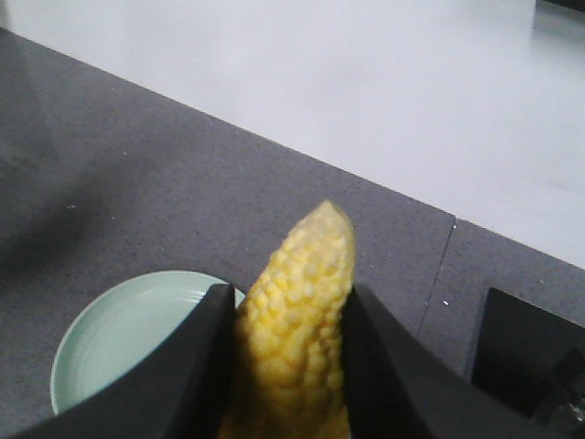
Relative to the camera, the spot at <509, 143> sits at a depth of 0.58 m.
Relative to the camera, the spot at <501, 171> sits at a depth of 0.60 m.
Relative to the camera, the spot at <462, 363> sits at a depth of 0.51 m.
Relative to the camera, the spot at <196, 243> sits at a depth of 0.58 m.
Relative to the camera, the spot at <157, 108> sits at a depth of 0.76 m.
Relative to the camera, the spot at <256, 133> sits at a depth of 0.75 m.
